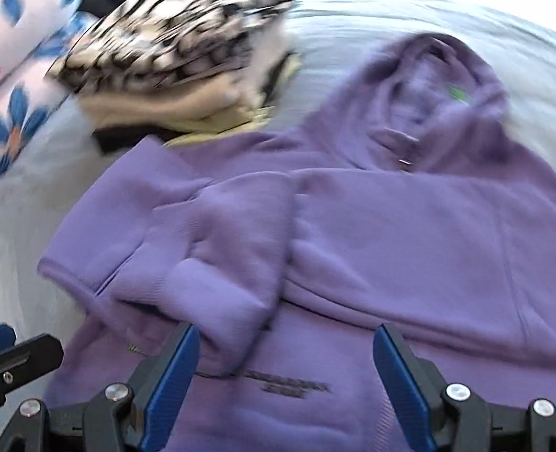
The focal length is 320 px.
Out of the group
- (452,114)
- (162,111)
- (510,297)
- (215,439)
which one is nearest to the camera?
(215,439)

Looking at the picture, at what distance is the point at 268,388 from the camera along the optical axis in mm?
173

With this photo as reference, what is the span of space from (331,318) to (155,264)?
0.12 metres

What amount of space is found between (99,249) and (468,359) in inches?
10.49

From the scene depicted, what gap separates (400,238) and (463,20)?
2.575 feet

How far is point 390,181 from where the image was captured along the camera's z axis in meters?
0.25

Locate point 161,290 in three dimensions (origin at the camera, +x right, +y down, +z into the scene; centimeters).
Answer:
(-7.2, 3.9, 18.6)

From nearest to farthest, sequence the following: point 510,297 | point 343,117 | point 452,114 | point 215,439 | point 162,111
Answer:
point 215,439, point 510,297, point 452,114, point 343,117, point 162,111

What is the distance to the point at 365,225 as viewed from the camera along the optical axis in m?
0.23

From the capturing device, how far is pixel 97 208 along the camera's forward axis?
0.23 m

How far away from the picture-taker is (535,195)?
22.6 centimetres

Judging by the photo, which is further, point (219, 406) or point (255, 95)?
point (255, 95)

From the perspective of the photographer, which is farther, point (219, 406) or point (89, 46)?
point (89, 46)

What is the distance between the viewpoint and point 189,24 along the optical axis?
31.7cm

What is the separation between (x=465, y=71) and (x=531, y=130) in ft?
0.43

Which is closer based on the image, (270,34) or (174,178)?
(174,178)

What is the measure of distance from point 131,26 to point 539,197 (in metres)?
0.54

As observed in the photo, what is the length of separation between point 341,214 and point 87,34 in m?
0.45

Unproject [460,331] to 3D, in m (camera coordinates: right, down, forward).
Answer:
(0.116, 0.066, 0.171)

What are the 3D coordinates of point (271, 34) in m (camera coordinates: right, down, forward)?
(-0.010, -0.276, 0.402)

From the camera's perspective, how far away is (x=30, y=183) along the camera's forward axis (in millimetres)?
425

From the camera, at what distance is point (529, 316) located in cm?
16.5

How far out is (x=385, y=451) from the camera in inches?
5.40
